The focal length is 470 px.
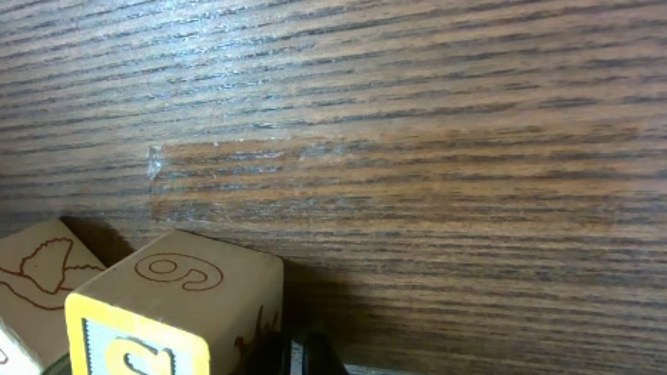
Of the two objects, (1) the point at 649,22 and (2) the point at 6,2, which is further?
(2) the point at 6,2

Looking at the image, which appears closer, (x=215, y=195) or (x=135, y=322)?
(x=135, y=322)

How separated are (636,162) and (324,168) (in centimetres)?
5.0

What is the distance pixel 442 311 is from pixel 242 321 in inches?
1.48

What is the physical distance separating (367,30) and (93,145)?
0.224 feet

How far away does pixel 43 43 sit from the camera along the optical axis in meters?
0.100

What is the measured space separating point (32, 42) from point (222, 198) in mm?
59

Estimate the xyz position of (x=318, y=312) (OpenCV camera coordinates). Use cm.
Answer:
(-0.3, 2.6, 9.8)

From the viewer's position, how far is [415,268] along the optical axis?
3.49 inches

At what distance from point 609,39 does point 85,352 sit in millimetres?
97

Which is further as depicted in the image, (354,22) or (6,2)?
(6,2)

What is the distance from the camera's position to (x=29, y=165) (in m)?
0.112

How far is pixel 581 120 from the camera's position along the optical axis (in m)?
0.074

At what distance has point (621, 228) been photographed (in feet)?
0.251

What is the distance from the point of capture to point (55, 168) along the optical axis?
0.109m

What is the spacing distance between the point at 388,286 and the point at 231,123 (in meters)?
0.045

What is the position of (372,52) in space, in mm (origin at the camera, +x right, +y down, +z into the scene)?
(7, -23, 80)

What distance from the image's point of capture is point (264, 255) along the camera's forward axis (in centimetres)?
9.6

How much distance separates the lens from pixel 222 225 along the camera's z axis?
0.099 m

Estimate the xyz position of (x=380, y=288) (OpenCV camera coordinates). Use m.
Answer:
(0.009, 0.020, 0.092)

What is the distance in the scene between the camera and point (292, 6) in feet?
0.267
